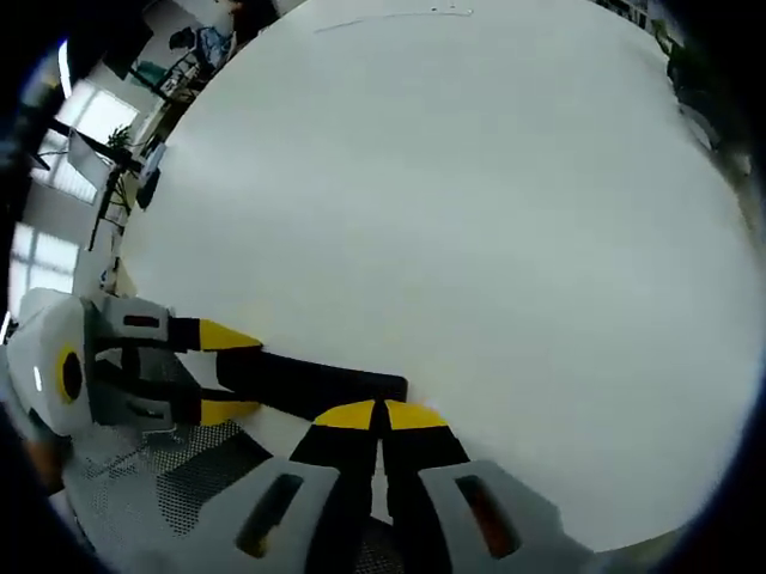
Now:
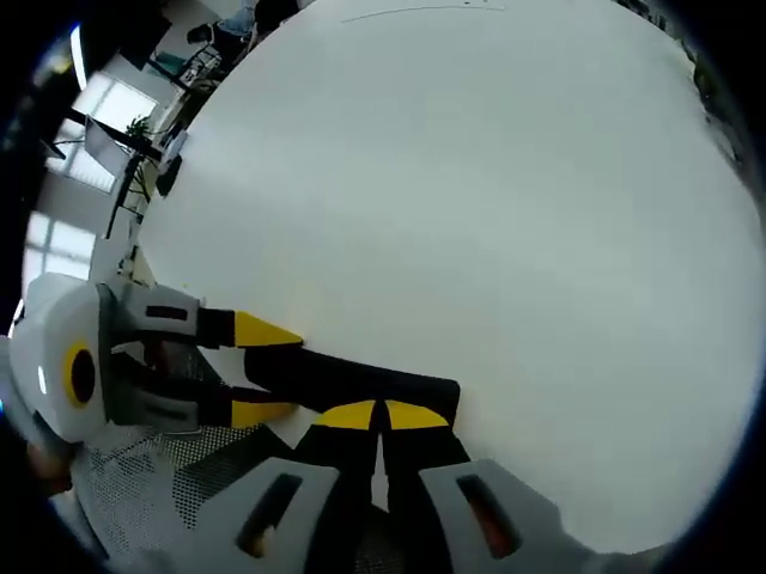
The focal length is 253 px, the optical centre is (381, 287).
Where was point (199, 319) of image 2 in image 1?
[169, 327]
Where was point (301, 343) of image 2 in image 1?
[260, 347]
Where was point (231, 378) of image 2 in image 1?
[203, 380]
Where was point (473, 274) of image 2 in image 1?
[415, 278]
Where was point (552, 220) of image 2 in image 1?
[497, 222]
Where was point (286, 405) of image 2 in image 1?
[250, 404]
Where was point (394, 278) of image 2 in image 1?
[343, 283]
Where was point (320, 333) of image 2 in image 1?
[279, 336]
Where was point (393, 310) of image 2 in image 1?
[342, 313]
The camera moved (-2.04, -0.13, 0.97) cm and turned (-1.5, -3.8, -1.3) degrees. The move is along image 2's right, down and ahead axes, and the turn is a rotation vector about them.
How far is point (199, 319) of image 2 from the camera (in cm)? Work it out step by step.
Match in image 1: (169, 327)
Lens distortion: too large to triangulate
Estimated depth: about 10.9 cm
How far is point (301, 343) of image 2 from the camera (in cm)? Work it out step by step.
Match in image 1: (260, 347)
Lens distortion: too large to triangulate
Estimated depth: about 15.3 cm
